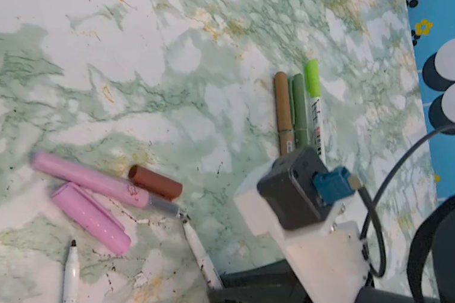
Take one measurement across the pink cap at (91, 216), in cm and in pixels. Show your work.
Physical size ≈ 5.7 cm
Opposite edges: (58, 188), (129, 247)
Apparent size = √((129 − 58)² + (247 − 188)²) = 92 px
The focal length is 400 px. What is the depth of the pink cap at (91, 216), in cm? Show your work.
Distance = focal length × physical size / apparent size = 400 × 5.7 / 92 = 24.8 cm
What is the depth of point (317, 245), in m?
0.220
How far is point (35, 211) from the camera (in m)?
0.232
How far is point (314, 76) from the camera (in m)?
0.455
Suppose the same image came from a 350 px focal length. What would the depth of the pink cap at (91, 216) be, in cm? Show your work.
Distance = focal length × physical size / apparent size = 350 × 5.7 / 92 = 21.7 cm
